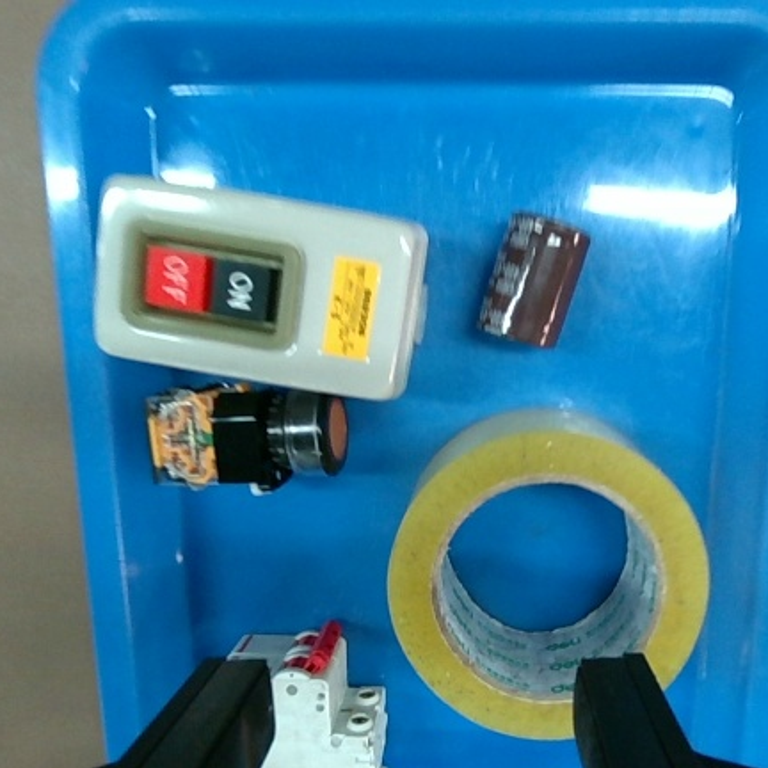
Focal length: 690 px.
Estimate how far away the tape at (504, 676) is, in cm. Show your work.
Physical size ~ 10.6 cm
Opposite edges: (403, 645), (680, 496)
Apparent size = sqrt((680 - 403)**2 + (645 - 496)**2) = 315 px
Depth = focal length * physical size / apparent size = 690 * 10.6 / 315 = 23.2 cm
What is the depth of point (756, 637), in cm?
25.8
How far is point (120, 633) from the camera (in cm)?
25.8
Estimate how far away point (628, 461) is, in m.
0.224
